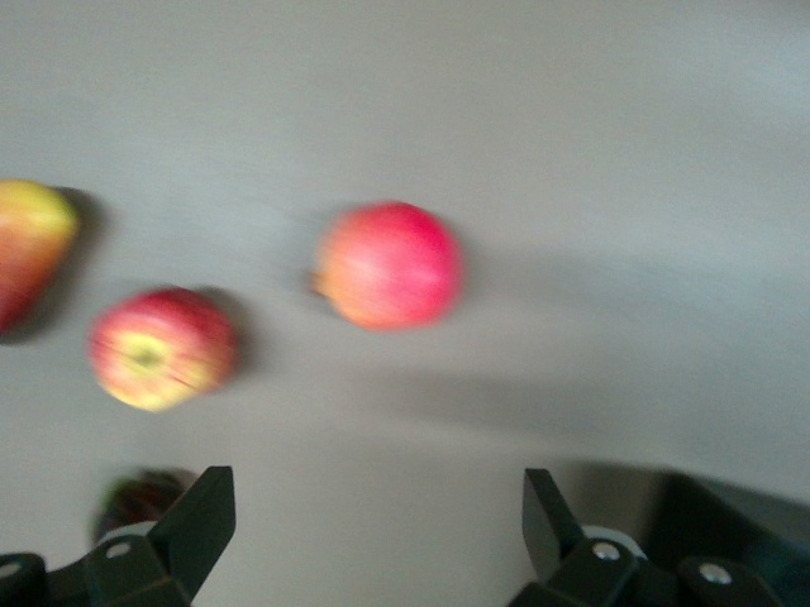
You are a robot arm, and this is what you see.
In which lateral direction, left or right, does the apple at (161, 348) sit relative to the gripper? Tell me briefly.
Left, judging by the image.
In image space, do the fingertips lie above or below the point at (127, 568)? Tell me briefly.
The fingertips appear above the point at (127, 568) in the shot.
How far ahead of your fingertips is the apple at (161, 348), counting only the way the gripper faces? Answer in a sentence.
The apple at (161, 348) is 10.4 cm ahead.
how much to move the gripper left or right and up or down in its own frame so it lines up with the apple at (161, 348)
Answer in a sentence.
The gripper should go 12.5 cm left and 3.2 cm up.
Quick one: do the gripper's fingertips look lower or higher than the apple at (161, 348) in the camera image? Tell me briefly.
The gripper's fingertips are lower in the camera image.
